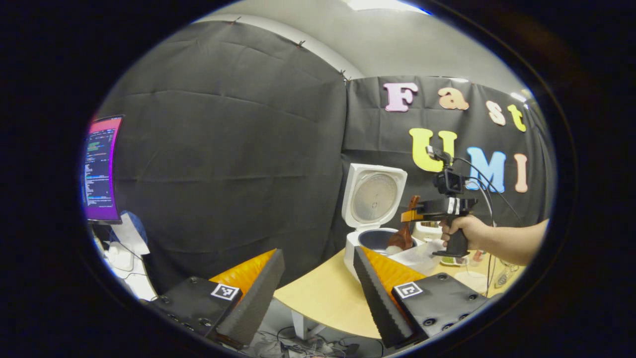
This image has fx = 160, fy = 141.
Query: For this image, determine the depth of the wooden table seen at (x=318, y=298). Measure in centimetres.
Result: about 37.4 centimetres
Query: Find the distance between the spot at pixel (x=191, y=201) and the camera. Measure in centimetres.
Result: about 50.1 centimetres
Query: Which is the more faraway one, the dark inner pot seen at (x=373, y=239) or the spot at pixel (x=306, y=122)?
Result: the spot at pixel (x=306, y=122)
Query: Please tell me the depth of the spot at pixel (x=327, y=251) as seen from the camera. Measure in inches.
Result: about 48.6 inches
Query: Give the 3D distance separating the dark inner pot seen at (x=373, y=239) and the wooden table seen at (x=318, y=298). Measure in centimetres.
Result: about 34.4 centimetres
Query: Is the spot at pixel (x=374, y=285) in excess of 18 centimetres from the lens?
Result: no
